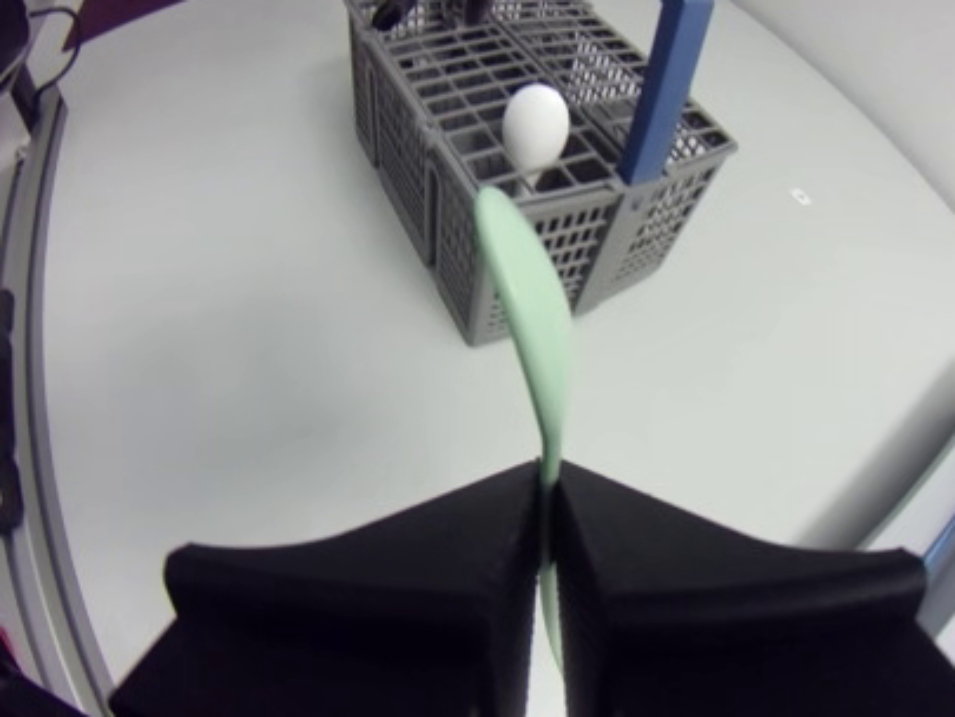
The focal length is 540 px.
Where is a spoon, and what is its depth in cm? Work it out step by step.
Pixel: (536, 119)
Opposite edges: (503, 137), (567, 137)
Apparent span = 567 - 503 = 64 px
Physical span ≈ 2.6 cm
Depth = focal length · physical span / apparent span = 540 · 2.6 / 64 = 21.9 cm
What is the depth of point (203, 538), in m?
0.221
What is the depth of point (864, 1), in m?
0.506
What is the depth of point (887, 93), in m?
0.545
